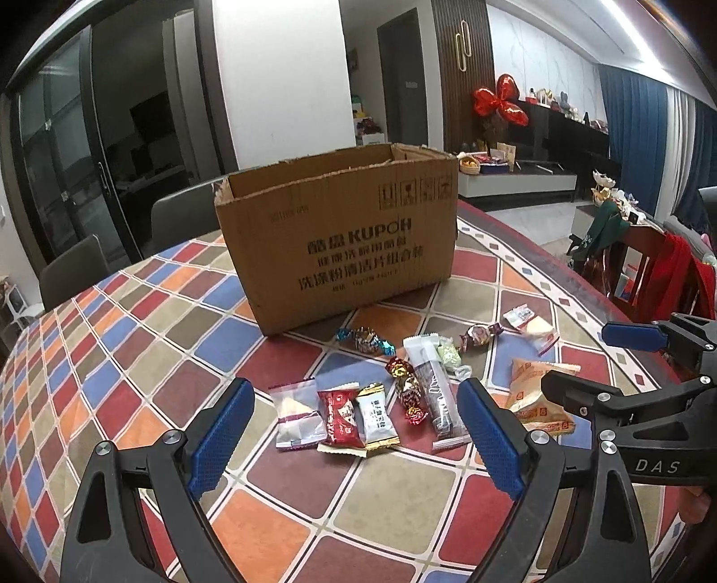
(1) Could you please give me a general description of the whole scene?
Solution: A table with a colourful checked surface holds an open carton and a scattering of small wrapped items, with dark gripper jaws with blue pads reaching in from the edges. Behind it is a home interior with chairs, a glass door, a television area and blue curtains.
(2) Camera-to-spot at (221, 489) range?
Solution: 16.0 cm
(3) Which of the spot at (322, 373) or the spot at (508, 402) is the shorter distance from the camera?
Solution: the spot at (508, 402)
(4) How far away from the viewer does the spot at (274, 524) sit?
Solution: 14.1 cm
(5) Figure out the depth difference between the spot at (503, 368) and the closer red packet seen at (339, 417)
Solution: 3.2 cm
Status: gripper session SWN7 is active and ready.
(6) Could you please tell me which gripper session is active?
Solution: Session SWN7.
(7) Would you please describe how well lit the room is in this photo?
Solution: The room is fairly well lit, with a bright strip of light near the ceiling at the upper right.
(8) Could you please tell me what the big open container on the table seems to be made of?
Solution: It seems to be made of brown corrugated cardboard.
